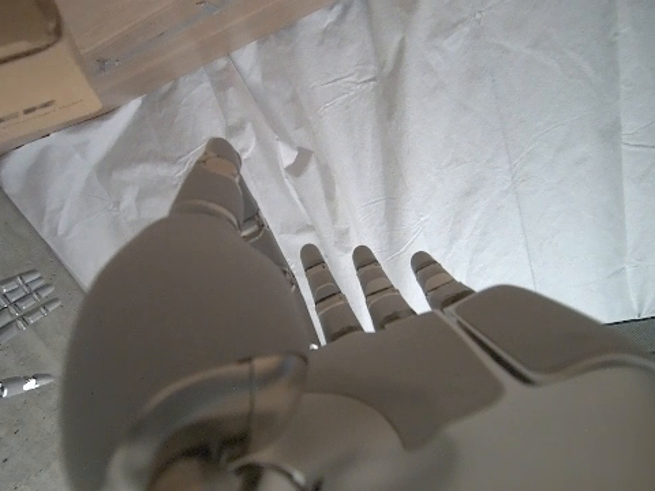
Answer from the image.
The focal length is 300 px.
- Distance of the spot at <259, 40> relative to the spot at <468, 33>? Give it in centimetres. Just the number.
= 37.5
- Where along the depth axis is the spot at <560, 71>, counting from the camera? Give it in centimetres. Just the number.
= 57.1
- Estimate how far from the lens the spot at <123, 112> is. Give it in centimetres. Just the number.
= 63.6
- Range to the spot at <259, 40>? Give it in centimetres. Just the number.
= 58.6
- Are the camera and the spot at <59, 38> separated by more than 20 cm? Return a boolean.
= False
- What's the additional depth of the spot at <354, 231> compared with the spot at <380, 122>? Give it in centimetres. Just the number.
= 10.4
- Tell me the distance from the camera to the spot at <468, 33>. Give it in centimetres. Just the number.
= 56.5
